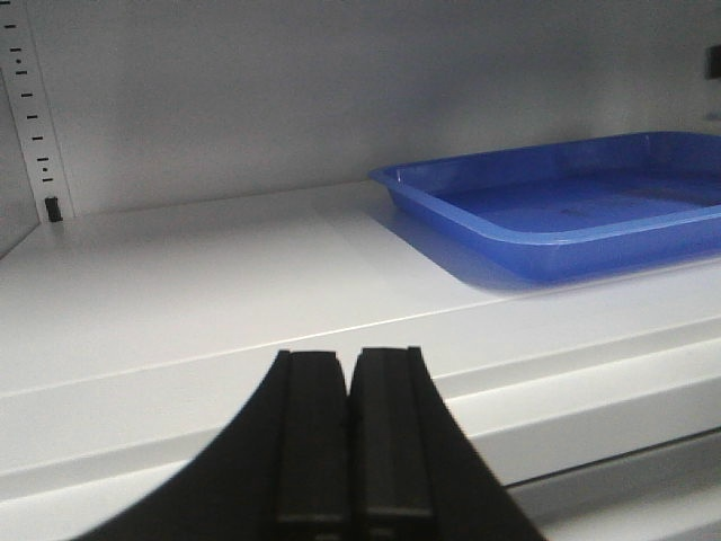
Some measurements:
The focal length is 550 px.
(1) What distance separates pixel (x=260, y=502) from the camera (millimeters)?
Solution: 70 mm.
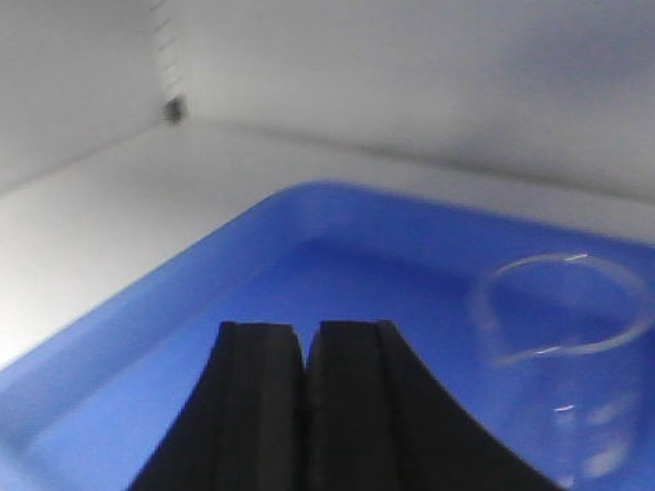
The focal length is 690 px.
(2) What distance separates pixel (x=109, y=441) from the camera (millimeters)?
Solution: 327 mm.
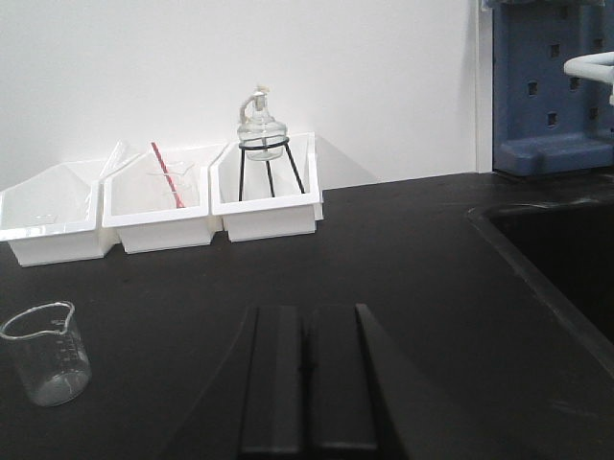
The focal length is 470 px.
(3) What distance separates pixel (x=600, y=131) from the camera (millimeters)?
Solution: 817 mm.
